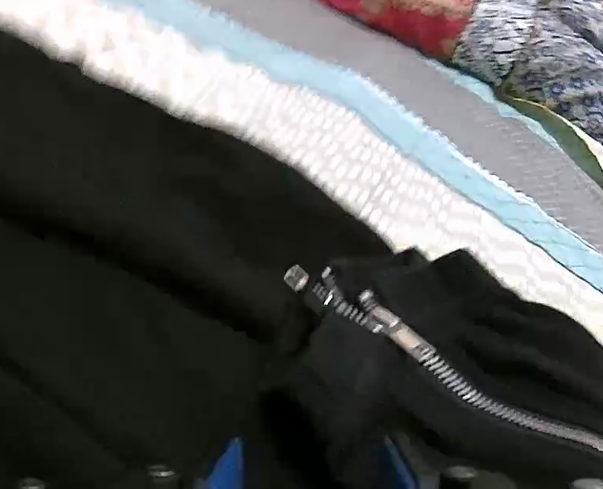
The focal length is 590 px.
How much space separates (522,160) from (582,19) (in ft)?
1.037

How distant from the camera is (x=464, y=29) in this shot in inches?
26.22

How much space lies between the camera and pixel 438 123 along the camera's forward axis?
554 millimetres

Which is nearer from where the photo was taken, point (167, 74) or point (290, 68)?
point (167, 74)

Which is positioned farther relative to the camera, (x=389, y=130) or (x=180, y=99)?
(x=389, y=130)

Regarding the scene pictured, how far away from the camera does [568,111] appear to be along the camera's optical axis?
2.214 feet

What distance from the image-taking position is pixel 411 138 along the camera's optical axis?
49.7 cm

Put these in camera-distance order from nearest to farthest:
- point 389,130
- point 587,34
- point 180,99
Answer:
1. point 180,99
2. point 389,130
3. point 587,34

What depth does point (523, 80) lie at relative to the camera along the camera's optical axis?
0.677 m

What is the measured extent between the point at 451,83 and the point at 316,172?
37.7 centimetres

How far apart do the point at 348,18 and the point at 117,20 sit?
33.6 centimetres

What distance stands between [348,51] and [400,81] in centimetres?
6.4

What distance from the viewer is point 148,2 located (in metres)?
0.511

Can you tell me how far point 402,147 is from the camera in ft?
1.557

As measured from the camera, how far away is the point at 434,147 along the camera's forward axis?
1.653ft

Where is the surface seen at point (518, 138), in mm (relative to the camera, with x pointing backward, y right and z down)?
(-628, 243, -124)

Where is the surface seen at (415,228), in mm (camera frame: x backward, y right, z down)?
(-385, 75, -11)

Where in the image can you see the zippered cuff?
[480,370]
